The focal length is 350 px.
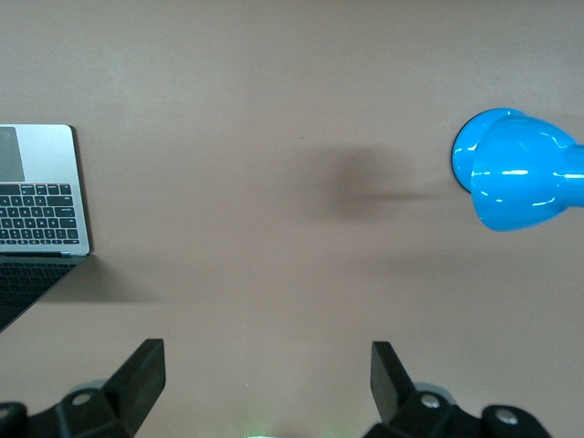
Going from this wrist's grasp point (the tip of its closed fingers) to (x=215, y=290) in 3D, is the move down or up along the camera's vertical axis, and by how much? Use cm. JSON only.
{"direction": "down", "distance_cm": 6.3}

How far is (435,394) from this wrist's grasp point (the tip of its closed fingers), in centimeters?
7.9

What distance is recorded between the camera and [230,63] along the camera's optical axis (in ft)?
1.725

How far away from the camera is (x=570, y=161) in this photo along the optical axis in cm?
29.1

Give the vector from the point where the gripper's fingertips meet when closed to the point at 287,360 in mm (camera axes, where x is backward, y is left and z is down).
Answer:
(-489, 1, 201)

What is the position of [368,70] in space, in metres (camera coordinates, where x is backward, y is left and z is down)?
(-0.531, -0.111, -0.226)

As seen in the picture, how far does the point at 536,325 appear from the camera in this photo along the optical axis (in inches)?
25.22

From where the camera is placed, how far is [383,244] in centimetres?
59.9

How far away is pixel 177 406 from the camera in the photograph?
0.676m

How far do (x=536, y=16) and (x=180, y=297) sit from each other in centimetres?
71.3

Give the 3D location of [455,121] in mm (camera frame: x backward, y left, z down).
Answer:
(-550, -253, -155)

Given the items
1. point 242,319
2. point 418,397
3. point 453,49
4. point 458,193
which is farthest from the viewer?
point 242,319

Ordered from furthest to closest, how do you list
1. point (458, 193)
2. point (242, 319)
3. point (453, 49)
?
point (242, 319) → point (458, 193) → point (453, 49)

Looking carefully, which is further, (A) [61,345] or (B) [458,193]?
(A) [61,345]

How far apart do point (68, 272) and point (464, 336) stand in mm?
682

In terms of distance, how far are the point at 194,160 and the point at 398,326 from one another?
1.498 ft

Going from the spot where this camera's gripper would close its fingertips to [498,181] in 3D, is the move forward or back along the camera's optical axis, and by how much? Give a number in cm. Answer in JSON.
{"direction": "forward", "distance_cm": 16.5}

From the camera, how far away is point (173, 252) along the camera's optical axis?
0.598 m

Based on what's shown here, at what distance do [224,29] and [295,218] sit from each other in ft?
0.997

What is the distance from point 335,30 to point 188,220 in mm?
372

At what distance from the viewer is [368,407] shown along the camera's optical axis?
681 millimetres

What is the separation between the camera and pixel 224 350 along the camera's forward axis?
2.121 ft

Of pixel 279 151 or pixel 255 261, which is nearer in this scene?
pixel 279 151

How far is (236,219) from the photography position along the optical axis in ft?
1.919

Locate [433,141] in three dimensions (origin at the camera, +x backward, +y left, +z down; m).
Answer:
(-0.557, -0.221, -0.124)

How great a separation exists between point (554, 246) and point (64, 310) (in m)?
0.867

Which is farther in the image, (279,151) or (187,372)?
(187,372)
